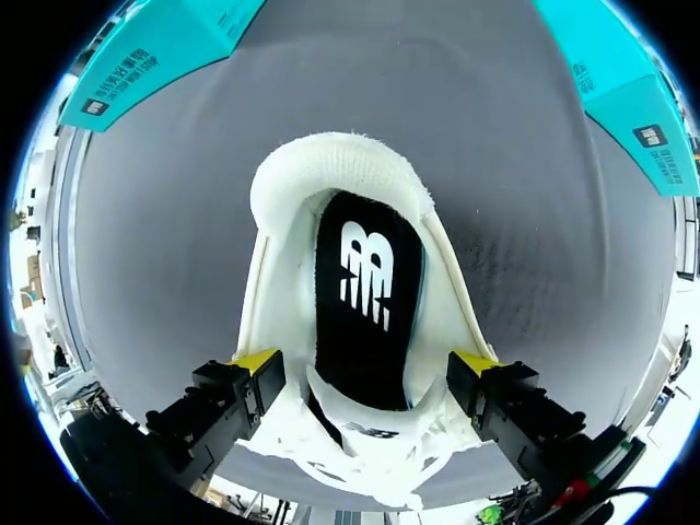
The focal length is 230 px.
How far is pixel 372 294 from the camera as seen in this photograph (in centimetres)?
12.3

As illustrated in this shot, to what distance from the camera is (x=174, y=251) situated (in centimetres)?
16.4

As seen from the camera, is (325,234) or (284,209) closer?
(284,209)

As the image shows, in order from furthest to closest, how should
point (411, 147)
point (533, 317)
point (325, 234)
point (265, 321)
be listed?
1. point (533, 317)
2. point (411, 147)
3. point (325, 234)
4. point (265, 321)

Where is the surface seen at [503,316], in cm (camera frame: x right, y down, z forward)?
(11.7, 4.1, 17.0)

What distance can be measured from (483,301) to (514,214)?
75 millimetres

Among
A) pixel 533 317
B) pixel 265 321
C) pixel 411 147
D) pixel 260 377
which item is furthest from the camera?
pixel 533 317

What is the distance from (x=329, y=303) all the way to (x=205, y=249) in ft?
0.423

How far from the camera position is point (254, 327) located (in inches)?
3.61

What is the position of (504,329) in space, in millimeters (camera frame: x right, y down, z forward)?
(121, 53, 172)

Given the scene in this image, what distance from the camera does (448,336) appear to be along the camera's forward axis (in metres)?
0.098

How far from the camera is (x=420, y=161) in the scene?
15.0 centimetres

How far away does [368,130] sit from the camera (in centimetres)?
14.6

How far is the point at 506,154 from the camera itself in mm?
146

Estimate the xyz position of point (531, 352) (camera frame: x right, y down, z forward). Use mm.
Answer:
(163, 83, 176)

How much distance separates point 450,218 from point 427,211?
8.9 centimetres

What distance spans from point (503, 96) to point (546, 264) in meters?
0.157

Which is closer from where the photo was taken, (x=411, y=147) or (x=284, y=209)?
(x=284, y=209)

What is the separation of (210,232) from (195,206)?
32mm

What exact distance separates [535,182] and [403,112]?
12.6 cm

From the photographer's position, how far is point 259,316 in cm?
9.2

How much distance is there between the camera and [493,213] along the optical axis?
155 millimetres

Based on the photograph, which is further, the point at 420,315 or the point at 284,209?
the point at 420,315
